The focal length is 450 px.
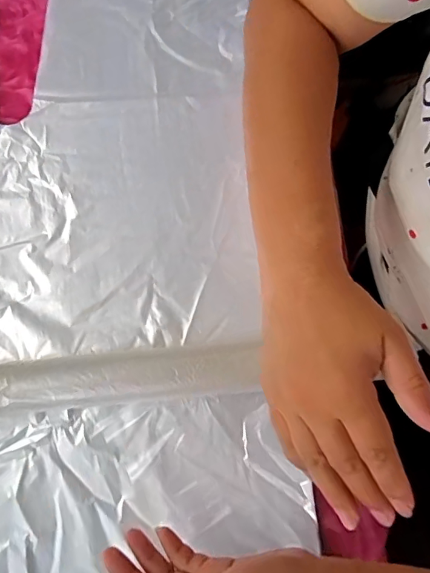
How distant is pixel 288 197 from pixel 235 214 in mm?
125

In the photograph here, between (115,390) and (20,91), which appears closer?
(115,390)

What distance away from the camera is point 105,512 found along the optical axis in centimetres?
37.0

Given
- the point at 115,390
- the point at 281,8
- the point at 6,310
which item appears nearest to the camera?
the point at 281,8

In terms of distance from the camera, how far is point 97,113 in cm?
40.2

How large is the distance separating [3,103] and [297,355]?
0.358 m

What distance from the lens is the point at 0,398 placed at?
0.341 m

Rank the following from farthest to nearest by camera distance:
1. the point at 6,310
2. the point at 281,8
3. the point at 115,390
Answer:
the point at 6,310 > the point at 115,390 > the point at 281,8

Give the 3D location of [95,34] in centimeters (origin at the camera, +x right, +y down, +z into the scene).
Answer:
(-11.6, -24.3, 41.0)

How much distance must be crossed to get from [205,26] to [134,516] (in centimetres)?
43.2

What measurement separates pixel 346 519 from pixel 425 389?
0.295 ft

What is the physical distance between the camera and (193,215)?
0.398m

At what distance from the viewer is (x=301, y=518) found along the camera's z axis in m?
0.370

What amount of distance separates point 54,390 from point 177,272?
0.136m

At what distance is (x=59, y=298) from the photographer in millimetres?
388

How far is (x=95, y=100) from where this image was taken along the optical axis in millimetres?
402

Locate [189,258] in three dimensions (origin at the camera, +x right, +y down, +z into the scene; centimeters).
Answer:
(-2.5, -2.7, 39.4)

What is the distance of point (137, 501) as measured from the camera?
0.373 metres

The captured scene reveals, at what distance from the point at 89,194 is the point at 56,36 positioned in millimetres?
160

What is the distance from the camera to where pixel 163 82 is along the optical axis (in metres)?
0.406

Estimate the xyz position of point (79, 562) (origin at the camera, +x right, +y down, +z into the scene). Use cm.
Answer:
(-10.8, 21.1, 36.8)

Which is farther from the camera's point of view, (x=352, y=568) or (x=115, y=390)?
(x=115, y=390)

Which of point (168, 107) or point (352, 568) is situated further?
point (168, 107)
